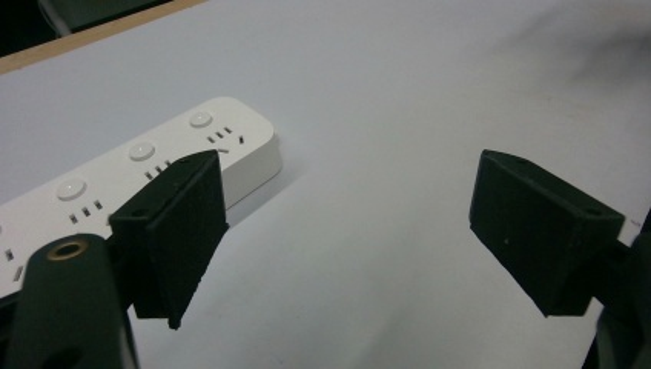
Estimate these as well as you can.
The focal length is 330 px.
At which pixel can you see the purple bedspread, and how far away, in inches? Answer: This photo doesn't show any purple bedspread.
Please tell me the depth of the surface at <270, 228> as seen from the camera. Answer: 8.0 inches.
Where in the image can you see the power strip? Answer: <138, 174>
